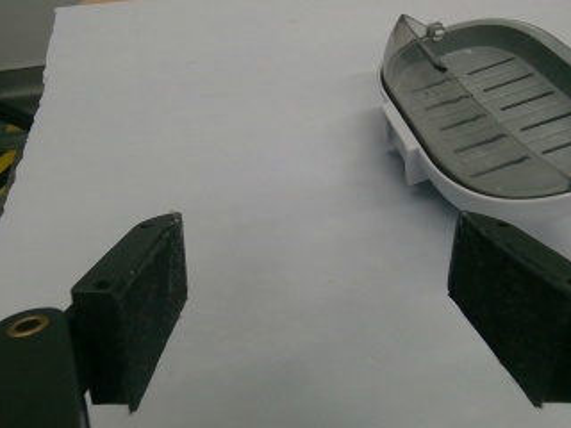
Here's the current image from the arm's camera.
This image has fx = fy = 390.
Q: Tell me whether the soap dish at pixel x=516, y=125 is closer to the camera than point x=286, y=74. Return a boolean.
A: true
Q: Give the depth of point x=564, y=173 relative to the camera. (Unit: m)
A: 0.151 m
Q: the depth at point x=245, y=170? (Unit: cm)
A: 21.5 cm
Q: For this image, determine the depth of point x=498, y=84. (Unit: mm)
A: 201 mm
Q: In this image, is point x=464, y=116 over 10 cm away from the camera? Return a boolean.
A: true
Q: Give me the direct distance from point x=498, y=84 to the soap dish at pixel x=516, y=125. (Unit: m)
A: 0.032 m
